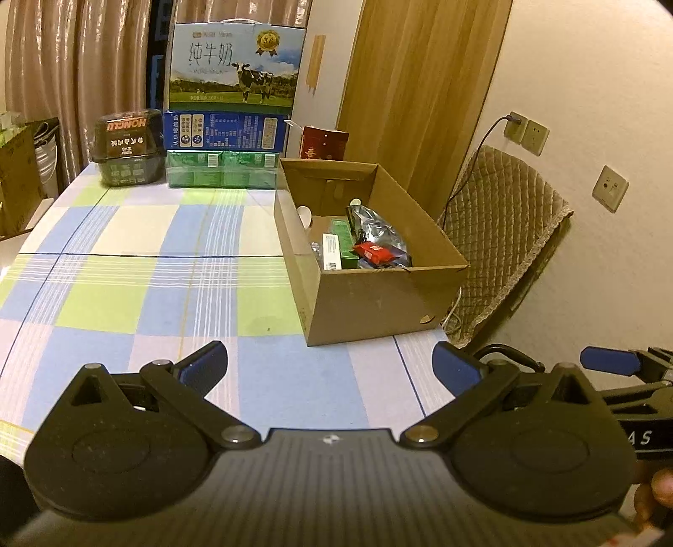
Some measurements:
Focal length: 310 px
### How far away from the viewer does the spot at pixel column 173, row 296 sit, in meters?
0.440

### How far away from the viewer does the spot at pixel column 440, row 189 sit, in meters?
1.023

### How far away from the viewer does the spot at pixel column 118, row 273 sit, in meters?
0.448

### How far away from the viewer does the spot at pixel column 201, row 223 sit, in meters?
0.593

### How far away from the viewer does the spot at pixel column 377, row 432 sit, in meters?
0.061

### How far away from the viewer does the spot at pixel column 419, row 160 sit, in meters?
0.940

